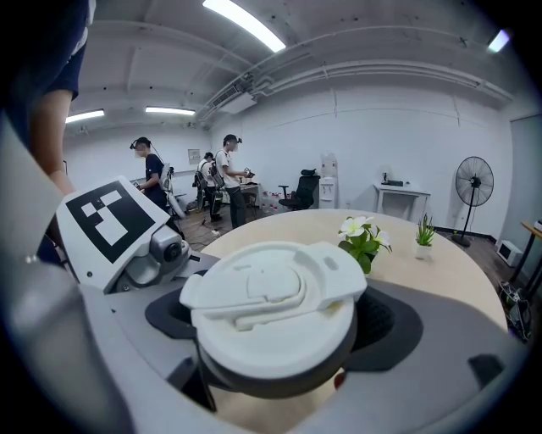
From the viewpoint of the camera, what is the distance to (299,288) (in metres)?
0.073

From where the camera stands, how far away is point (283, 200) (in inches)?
96.47

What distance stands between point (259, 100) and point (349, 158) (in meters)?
2.613

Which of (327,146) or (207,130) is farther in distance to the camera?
(207,130)

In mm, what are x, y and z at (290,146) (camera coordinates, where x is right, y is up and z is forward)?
(353, 1514, 2598)

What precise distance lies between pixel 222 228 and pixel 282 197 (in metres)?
1.480

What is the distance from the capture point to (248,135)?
3082mm

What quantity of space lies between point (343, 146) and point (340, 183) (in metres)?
0.709

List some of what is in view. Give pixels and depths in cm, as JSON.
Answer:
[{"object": "lid", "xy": [271, 297], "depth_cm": 6.8}]

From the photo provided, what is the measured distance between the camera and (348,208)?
2.313 m

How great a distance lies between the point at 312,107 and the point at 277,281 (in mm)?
3088

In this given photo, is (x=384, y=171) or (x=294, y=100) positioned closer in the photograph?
(x=384, y=171)

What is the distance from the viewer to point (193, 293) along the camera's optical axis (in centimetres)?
7.0

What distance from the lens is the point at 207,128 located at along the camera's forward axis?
3774 mm

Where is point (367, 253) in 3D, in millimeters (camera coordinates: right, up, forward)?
(181, -75, 209)

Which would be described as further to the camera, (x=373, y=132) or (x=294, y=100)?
(x=294, y=100)

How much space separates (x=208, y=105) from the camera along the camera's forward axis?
8.294 ft

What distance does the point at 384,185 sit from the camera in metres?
1.716
